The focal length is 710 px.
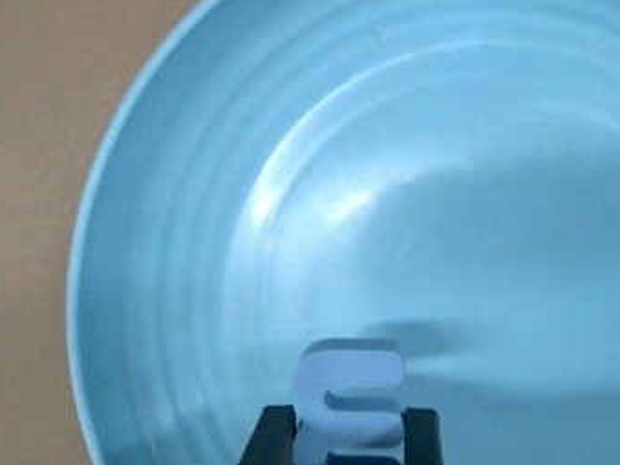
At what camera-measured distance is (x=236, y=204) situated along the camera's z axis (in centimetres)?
19.0

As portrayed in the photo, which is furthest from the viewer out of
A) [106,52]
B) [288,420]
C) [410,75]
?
[106,52]

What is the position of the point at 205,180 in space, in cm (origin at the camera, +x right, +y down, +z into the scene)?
(-2.7, -1.4, 18.8)

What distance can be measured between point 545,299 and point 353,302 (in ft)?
0.162

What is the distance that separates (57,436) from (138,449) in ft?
0.135

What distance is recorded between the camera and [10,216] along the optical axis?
21.5 cm

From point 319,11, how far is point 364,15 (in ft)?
0.038

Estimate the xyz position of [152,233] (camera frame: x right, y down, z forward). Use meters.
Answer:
(-0.040, 0.000, 0.188)

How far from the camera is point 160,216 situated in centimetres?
18.8

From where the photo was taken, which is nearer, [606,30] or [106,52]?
[606,30]

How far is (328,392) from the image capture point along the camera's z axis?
15.2 centimetres

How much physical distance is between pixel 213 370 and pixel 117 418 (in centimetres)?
2.6

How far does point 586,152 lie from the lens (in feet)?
0.558

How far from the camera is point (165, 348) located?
193mm

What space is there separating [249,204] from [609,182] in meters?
0.093

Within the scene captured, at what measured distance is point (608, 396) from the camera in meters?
0.173

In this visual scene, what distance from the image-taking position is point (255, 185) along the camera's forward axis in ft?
0.621

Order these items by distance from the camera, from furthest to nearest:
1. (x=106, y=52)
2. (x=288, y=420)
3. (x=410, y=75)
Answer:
(x=106, y=52) → (x=410, y=75) → (x=288, y=420)

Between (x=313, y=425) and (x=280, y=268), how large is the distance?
5.1cm

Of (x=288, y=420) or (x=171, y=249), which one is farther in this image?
(x=171, y=249)

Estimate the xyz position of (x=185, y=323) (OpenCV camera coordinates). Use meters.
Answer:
(-0.032, 0.024, 0.194)

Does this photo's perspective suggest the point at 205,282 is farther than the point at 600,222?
Yes

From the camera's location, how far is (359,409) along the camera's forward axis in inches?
5.92
